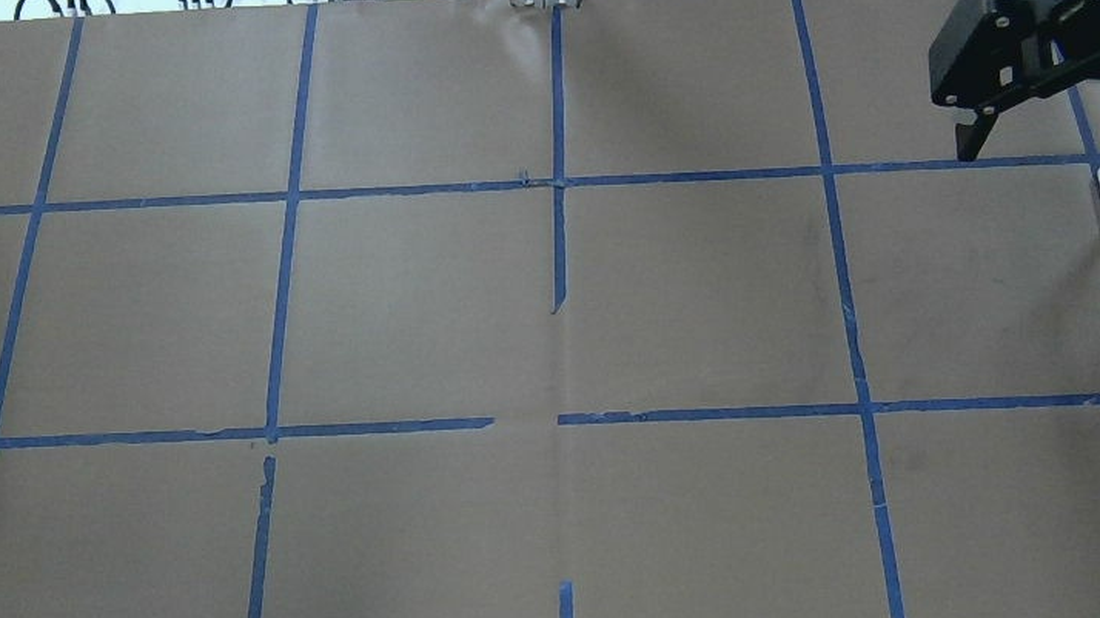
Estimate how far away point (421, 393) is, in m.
0.90
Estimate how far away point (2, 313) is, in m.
0.95
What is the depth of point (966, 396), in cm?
87.0
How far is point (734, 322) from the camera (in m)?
0.91
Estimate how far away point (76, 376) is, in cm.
93.0
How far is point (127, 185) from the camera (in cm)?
100.6
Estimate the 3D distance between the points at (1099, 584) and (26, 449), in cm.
85.8
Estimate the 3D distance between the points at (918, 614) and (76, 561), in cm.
65.6
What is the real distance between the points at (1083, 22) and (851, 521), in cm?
47.1
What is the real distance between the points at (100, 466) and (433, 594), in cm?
30.4
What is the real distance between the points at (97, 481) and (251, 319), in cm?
18.7
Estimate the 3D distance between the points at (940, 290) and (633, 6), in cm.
41.6
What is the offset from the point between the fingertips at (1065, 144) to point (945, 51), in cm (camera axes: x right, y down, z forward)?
-7.3, -2.9, -4.3
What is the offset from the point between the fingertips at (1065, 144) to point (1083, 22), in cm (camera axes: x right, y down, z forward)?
-3.6, -2.4, -8.8
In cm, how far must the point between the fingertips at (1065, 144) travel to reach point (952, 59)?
9.9
